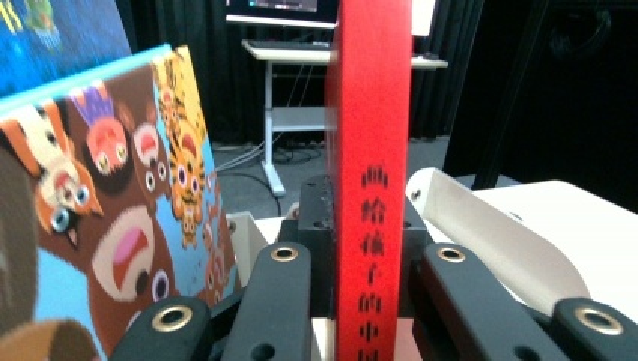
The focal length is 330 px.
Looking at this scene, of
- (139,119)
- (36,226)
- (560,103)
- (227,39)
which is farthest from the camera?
(227,39)

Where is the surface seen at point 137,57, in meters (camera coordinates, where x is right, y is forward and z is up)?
(-0.064, 0.115, 0.044)

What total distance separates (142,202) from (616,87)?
172.0 centimetres

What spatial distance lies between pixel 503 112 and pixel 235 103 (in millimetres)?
1601

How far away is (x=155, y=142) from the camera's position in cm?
11.2

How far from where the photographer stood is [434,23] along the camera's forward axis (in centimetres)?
233.4

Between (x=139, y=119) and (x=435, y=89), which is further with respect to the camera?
(x=435, y=89)

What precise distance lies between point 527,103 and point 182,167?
184.8 cm

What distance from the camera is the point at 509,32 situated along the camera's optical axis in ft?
4.863

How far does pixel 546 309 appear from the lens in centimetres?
18.8

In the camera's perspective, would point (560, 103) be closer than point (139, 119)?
No

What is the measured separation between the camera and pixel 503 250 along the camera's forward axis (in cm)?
21.0

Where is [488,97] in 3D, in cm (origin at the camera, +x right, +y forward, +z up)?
(83.3, 160.1, 41.3)

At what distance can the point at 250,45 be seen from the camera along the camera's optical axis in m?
1.662

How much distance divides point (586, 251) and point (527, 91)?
137.9 cm

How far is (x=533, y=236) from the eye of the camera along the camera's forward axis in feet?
0.625

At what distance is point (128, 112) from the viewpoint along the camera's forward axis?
0.315 ft

